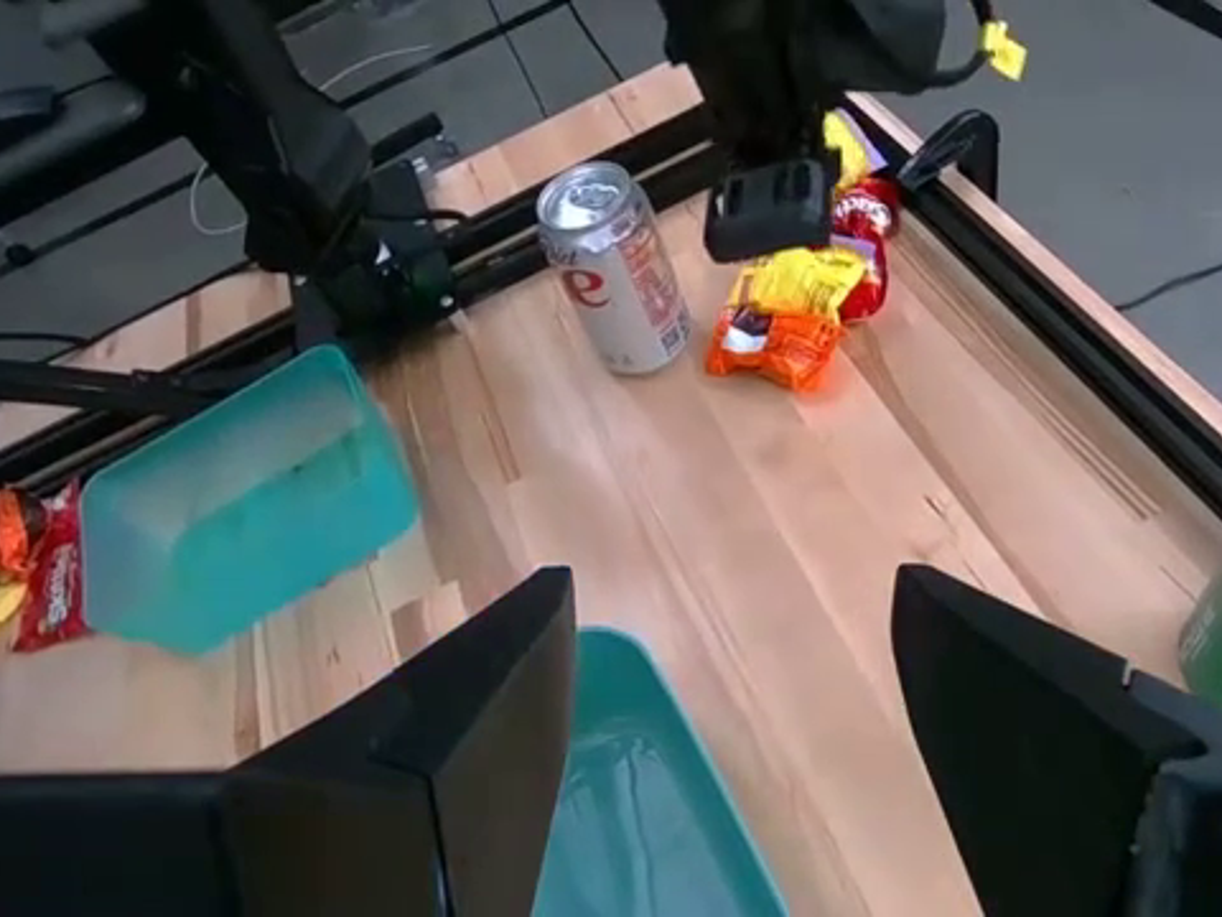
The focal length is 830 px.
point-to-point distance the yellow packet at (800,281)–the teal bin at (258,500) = 39.0 cm
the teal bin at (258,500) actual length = 19.6 cm
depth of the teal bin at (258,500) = 56.1 cm
